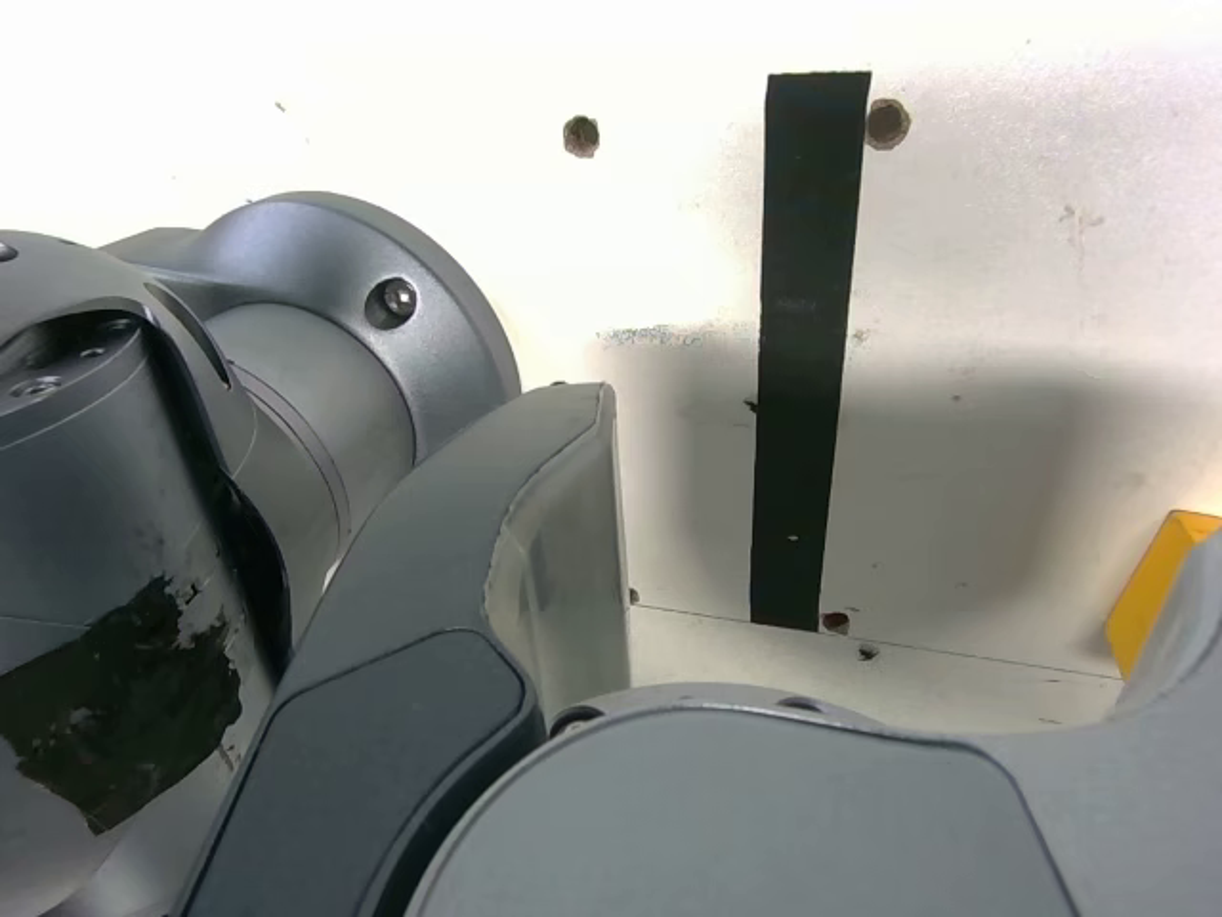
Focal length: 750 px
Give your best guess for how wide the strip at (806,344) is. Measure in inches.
Around 0.8 in across.

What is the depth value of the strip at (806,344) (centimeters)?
17.7 cm or so.

